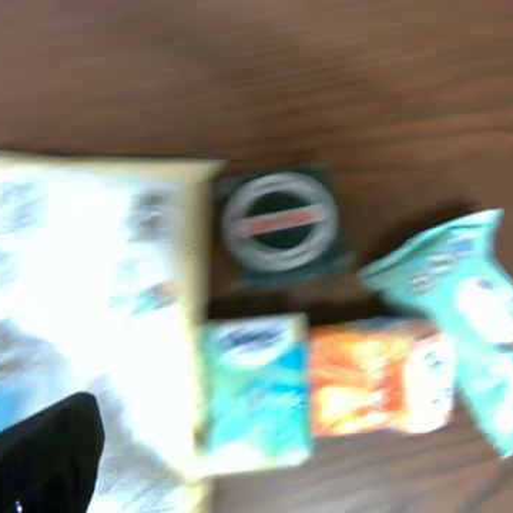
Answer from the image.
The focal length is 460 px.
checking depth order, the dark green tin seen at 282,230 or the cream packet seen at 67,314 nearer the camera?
the cream packet
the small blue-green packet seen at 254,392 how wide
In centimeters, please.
~5.0 cm
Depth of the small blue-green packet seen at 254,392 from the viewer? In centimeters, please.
~22.9 cm
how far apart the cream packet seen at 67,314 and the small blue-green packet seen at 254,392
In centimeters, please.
~9.7 cm
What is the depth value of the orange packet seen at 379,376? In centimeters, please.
~23.2 cm
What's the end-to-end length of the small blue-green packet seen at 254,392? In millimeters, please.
~74 mm
